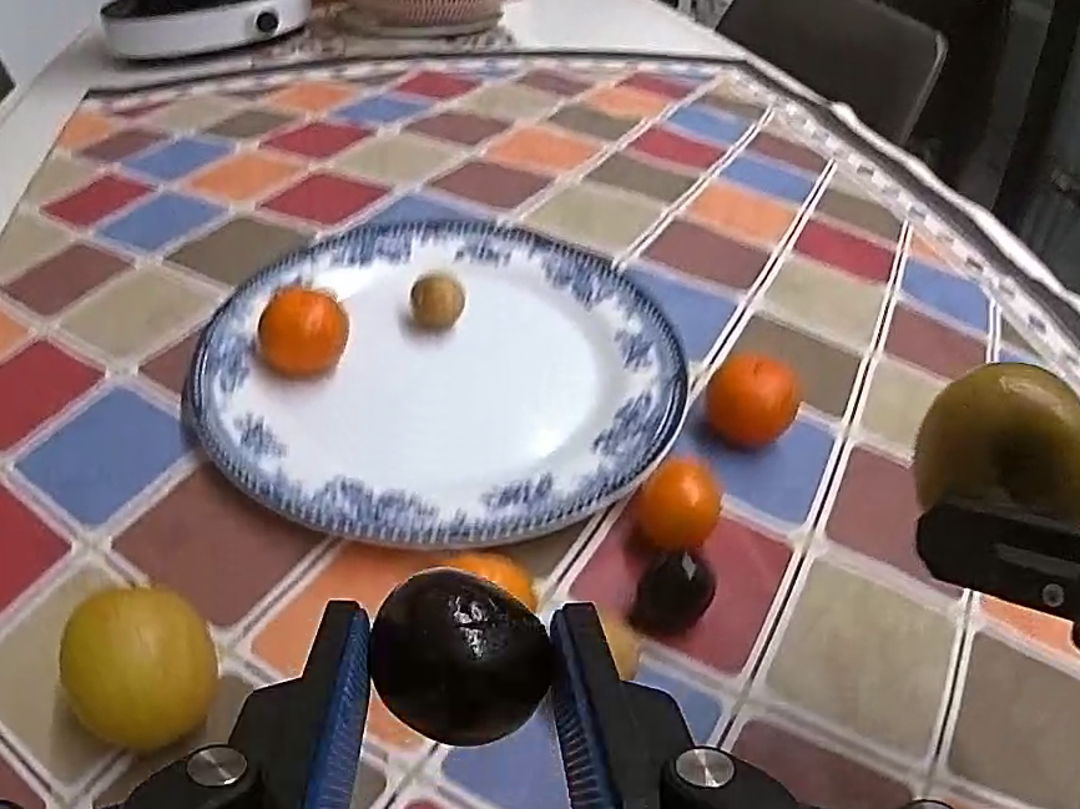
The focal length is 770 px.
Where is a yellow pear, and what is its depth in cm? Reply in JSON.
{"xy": [139, 666], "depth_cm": 19.1}
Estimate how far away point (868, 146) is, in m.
0.609
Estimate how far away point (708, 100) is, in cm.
65.5
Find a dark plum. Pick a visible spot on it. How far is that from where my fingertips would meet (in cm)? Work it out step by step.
Where the fingertips would meet: at (457, 630), depth ≈ 13.1 cm
Dark plum: at (463, 660), depth ≈ 10.9 cm
Forward = object depth - fingertip depth = 10.9 - 13.1 = -2.2 cm
Right of the fingertips ≈ 0.1 cm
Down from the fingertips ≈ -0.1 cm
Straight-line distance = sqrt(forward^2 + right^2 + down^2) = sqrt((-2.2)^2 + 0.1^2 + (-0.1)^2) = 2.2 cm
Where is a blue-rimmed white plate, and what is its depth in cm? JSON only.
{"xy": [469, 408], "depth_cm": 32.4}
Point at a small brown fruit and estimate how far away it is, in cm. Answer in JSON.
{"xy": [438, 302], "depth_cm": 35.3}
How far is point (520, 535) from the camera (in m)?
0.262
